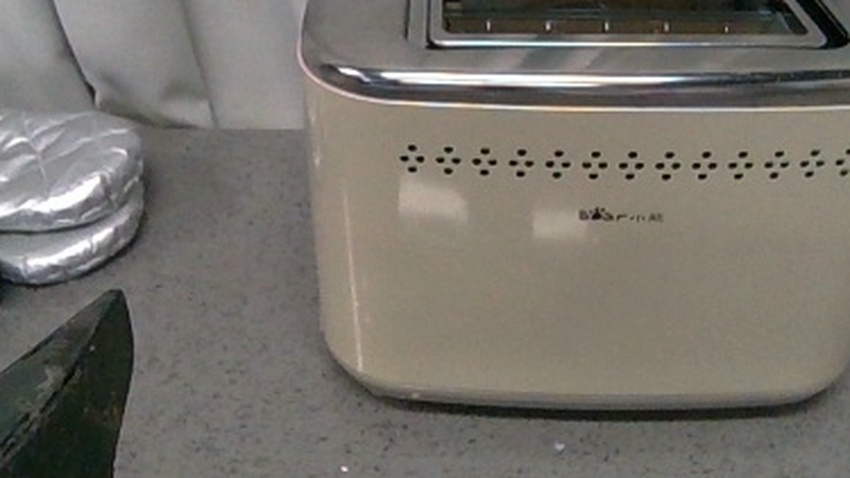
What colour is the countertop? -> The countertop is grey with dark speckles.
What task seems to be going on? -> The gripper may be approaching the toaster, but the exact task isn't clear.
what sideways move puts the gripper in line with the toaster seen at (622,214)? A rough figure will do. Answer in a sentence. -> I'd say 3 inches right.
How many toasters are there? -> There is one toaster.
